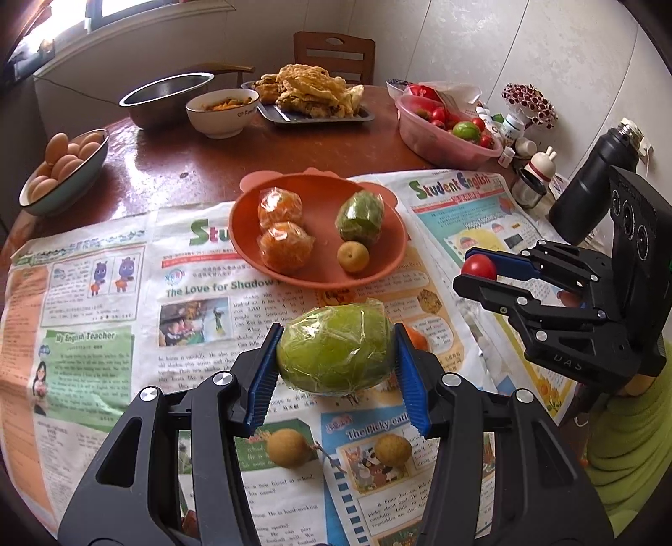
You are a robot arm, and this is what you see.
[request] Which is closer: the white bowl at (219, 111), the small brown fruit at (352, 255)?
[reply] The small brown fruit.
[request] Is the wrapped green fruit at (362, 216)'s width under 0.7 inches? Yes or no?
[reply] No.
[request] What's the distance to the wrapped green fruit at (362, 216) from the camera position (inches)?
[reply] 8.2 inches.
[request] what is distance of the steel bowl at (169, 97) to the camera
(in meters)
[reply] 0.274 meters.
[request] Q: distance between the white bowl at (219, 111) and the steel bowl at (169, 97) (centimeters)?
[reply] 12.1 centimeters.
